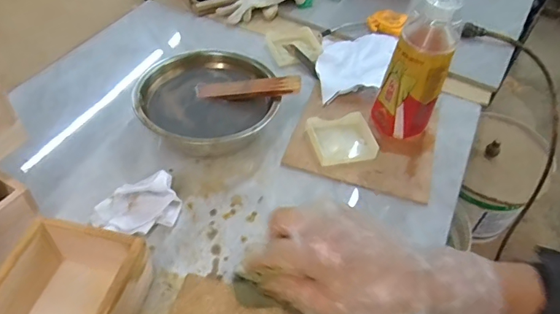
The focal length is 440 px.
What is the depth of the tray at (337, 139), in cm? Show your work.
Edge pixels: (310, 143), (372, 134)
True size ≈ 7.9 cm
Size in the image = √((372 − 310)² + (143 − 134)²) = 63 px
Depth = focal length × true size ÷ size in the image = 440 × 7.9 ÷ 63 = 55.2 cm
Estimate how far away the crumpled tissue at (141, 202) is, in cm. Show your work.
Edge pixels: (92, 225), (175, 192)
True size ≈ 9.4 cm
Size in the image = √((175 − 92)² + (225 − 192)²) = 89 px
Depth = focal length × true size ÷ size in the image = 440 × 9.4 ÷ 89 = 46.5 cm
